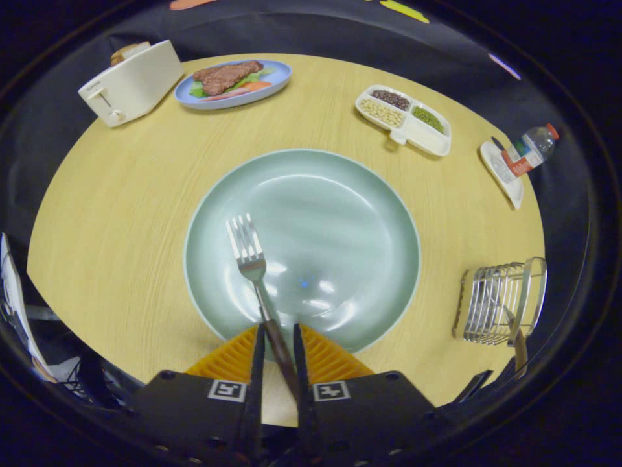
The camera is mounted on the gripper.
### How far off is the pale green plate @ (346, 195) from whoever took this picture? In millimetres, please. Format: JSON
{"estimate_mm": 198}

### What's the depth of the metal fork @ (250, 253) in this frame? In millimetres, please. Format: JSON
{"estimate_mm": 170}

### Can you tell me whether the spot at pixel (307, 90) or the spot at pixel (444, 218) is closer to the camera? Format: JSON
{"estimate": "spot at pixel (444, 218)"}

